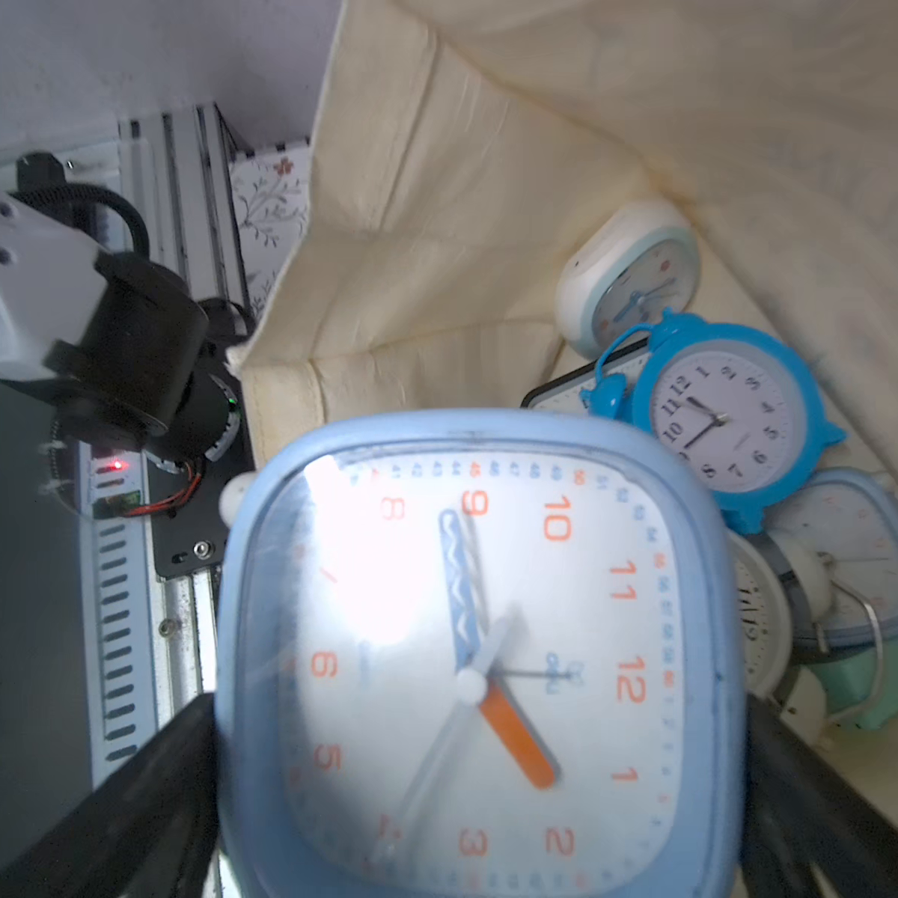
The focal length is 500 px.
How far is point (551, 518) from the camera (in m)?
0.087
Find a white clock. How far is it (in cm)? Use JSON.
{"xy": [633, 272], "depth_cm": 29.9}
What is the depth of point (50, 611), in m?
0.347
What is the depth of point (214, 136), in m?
0.485
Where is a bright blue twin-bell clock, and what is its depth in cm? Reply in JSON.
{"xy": [723, 397], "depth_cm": 29.6}
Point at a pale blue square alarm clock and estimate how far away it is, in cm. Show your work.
Position in the image: (483, 694)
Opposite edges: (219, 654), (741, 654)
Size in pixels = 741 − 219 = 522 px
True size ≈ 8.6 cm
Distance = focal length × true size ÷ size in pixels = 500 × 8.6 ÷ 522 = 8.2 cm
